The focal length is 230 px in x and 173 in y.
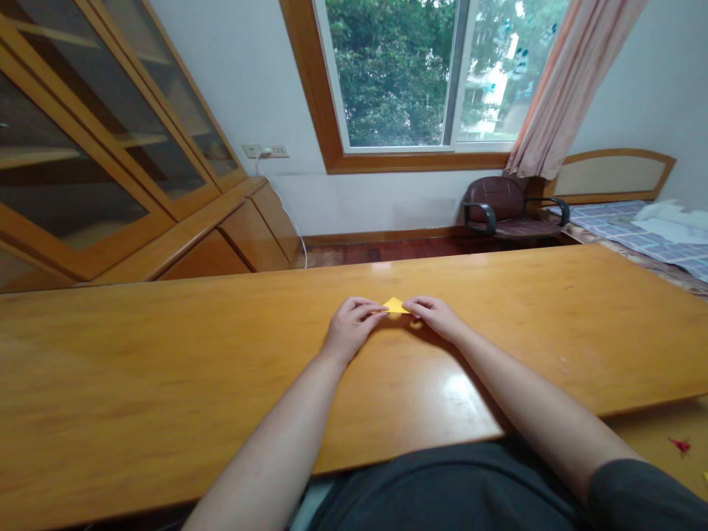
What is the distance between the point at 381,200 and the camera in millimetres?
1771

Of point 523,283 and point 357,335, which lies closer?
point 357,335

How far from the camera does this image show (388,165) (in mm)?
1555

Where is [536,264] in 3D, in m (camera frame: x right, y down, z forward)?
(0.497, -0.003, 0.539)

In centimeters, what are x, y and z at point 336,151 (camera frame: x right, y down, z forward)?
(-9.6, -94.9, 150.6)

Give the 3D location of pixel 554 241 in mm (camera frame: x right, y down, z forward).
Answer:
(1582, -261, 1527)

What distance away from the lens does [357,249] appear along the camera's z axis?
200.7 cm

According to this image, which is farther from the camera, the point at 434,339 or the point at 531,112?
the point at 531,112

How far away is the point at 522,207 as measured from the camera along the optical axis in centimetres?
151.8

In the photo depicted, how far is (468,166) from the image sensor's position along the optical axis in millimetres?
1513

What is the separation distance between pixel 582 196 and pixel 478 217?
1021mm

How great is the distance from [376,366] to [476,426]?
0.183 metres

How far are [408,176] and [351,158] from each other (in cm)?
41.6

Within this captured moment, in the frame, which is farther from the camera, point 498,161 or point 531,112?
point 498,161

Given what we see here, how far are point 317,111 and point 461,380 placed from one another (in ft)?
5.723

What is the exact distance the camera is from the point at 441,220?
186.3 cm

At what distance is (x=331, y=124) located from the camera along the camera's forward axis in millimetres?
1391

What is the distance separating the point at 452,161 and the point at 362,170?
64.0 centimetres

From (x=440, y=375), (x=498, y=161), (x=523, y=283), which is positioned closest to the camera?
(x=440, y=375)

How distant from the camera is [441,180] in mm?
1626

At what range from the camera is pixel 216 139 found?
1.454 m

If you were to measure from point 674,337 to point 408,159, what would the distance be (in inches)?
65.94

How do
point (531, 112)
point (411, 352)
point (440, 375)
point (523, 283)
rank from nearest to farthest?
point (440, 375) < point (411, 352) < point (523, 283) < point (531, 112)
